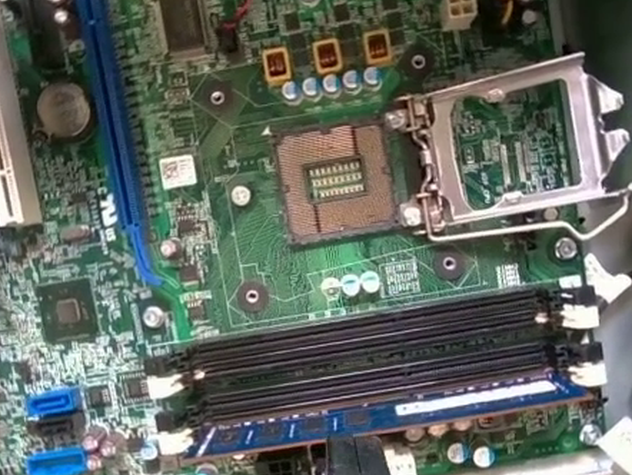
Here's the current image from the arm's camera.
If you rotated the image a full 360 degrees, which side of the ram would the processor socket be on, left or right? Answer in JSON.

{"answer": "left"}

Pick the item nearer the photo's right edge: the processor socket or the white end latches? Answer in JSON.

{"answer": "the white end latches"}

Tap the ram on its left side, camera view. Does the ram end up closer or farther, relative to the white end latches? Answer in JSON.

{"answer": "closer"}

